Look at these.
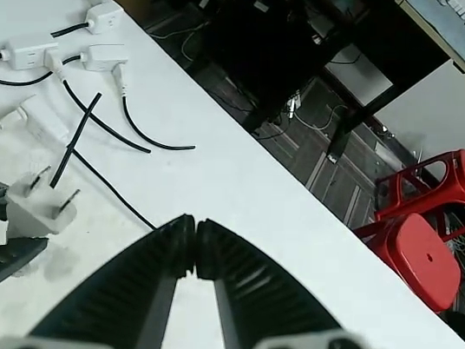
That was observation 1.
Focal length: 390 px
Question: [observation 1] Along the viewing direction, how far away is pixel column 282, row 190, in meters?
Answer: roughly 0.56 metres

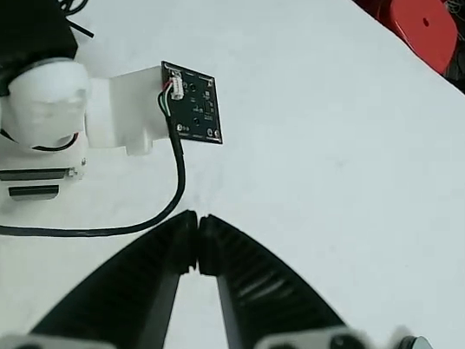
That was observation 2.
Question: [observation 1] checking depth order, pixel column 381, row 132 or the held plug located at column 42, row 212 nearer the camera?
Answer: the held plug located at column 42, row 212

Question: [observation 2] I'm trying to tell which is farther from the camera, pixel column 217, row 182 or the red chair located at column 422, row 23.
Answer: the red chair located at column 422, row 23

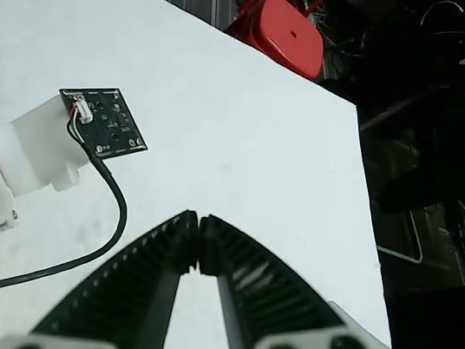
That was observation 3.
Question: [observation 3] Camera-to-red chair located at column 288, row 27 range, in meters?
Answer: roughly 1.33 metres

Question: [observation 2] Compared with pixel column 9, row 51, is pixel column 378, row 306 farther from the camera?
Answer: yes

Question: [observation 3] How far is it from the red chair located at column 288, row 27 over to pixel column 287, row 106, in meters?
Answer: roughly 0.87 metres

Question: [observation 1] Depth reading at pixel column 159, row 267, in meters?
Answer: roughly 0.10 metres

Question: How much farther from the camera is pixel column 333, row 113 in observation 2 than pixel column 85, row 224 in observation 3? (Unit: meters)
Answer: 0.09 metres

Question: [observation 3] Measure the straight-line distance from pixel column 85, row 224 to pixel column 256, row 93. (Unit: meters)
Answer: roughly 0.30 metres

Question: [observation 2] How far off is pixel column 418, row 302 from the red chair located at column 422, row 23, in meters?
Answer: roughly 1.01 metres

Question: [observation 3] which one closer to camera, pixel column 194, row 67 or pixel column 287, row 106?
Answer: pixel column 194, row 67

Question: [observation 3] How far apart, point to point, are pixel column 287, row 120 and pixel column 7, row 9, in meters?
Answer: roughly 0.35 metres

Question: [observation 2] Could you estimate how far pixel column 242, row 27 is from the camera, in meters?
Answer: roughly 0.39 metres

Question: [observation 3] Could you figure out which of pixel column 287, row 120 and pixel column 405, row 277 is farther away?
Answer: pixel column 405, row 277

